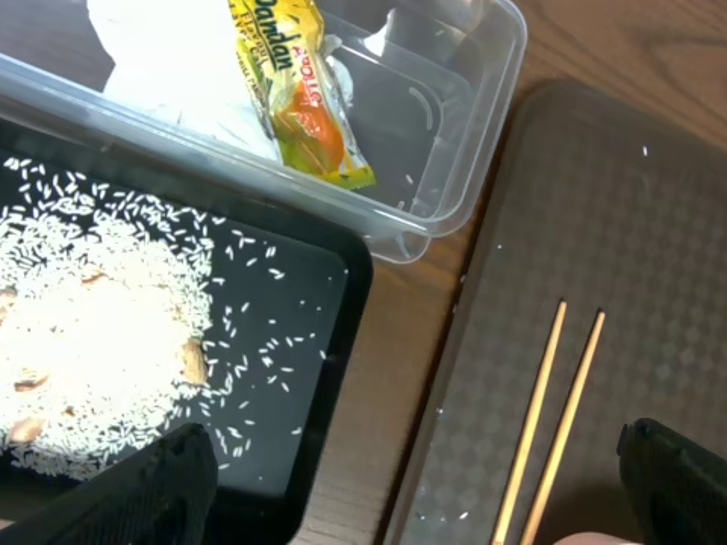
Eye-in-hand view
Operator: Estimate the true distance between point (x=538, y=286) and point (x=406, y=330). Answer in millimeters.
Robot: ~100 millimeters.
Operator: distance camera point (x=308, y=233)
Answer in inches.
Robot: ~12.5 inches.
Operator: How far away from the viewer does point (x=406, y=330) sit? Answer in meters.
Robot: ~0.327 meters.
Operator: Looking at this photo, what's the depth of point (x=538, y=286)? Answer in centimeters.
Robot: ~34.0 centimeters.
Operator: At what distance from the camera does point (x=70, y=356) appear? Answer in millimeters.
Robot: ~297 millimeters.
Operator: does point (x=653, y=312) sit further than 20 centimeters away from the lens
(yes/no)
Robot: Yes.
